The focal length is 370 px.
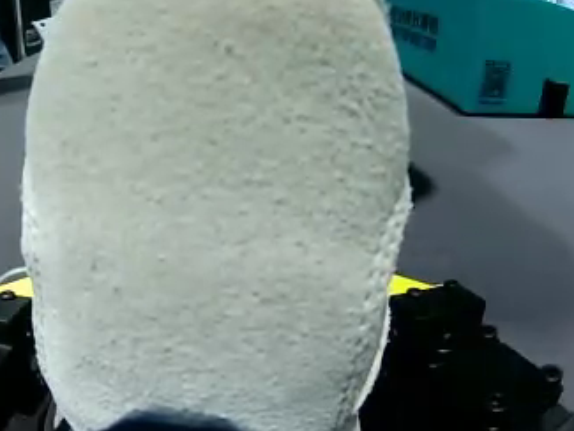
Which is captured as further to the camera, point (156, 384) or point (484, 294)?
point (484, 294)

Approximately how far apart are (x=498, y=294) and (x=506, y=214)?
7.7cm

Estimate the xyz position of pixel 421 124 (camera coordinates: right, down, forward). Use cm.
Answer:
(12.9, -7.9, 33.3)

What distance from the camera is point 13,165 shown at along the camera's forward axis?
21.4 centimetres

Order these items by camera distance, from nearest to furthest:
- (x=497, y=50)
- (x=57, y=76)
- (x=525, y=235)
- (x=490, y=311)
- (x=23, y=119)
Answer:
(x=57, y=76)
(x=490, y=311)
(x=525, y=235)
(x=23, y=119)
(x=497, y=50)

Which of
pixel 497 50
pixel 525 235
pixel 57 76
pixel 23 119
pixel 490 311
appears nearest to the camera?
pixel 57 76

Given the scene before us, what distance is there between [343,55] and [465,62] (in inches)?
14.71

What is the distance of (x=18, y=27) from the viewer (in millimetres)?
1401

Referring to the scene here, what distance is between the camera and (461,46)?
346mm

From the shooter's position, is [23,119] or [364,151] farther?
[23,119]

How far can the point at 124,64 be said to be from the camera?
0.045 meters

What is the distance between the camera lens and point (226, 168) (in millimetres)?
48

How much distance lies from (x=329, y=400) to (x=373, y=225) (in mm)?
30

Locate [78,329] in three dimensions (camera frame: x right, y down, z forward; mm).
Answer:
(-31, 20, 50)

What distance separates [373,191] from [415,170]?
21.9 centimetres

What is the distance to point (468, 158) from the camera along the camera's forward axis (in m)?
0.278

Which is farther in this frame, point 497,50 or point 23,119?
point 497,50

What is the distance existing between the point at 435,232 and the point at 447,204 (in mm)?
34

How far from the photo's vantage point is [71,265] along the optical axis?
0.161ft

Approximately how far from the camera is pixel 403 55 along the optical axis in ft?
1.563

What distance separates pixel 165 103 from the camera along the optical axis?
46mm

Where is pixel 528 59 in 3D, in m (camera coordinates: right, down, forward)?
(0.284, -0.151, 0.333)

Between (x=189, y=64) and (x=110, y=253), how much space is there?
0.094 ft
